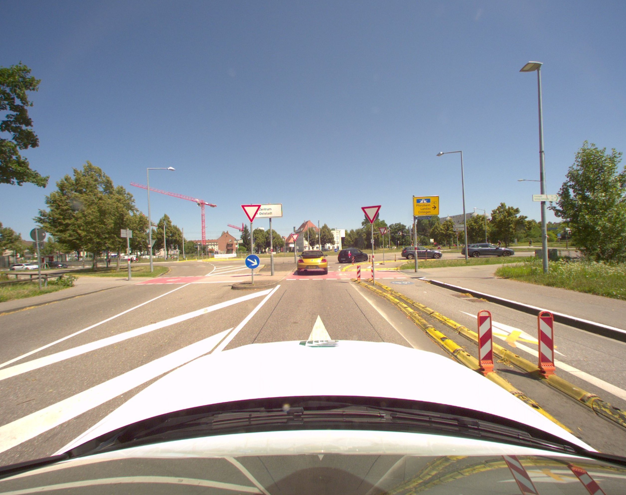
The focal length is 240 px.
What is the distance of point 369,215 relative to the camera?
10039mm

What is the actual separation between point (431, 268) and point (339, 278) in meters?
7.81

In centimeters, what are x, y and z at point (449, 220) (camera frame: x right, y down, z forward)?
(4240, -823, 7462)

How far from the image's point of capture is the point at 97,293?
1143 centimetres

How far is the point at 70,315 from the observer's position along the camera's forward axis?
23.0 ft

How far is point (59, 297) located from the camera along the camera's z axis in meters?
10.00

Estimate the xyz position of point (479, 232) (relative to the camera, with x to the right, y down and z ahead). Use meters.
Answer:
(43.31, -3.96, 62.55)

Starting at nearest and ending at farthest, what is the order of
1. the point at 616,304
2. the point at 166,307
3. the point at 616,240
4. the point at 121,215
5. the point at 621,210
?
the point at 616,304 → the point at 166,307 → the point at 621,210 → the point at 616,240 → the point at 121,215

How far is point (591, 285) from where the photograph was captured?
644 cm

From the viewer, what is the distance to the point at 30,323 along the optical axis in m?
6.30

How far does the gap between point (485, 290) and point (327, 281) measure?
19.7 ft

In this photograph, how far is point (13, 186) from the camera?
13.3m

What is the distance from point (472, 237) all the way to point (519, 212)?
15151 mm

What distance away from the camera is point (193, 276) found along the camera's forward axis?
684 inches

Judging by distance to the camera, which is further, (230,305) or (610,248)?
(610,248)

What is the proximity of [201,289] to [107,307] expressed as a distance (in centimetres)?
324

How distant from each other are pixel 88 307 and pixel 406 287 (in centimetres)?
1103

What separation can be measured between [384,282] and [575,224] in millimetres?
10186

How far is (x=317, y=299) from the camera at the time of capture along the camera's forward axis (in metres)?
7.29

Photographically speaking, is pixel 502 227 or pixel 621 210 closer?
pixel 621 210

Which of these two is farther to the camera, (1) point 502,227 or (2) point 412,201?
(1) point 502,227

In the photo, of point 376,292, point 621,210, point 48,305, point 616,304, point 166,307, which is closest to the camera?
point 616,304

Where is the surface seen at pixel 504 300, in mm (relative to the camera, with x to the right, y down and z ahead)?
(4977, 1349, 6233)
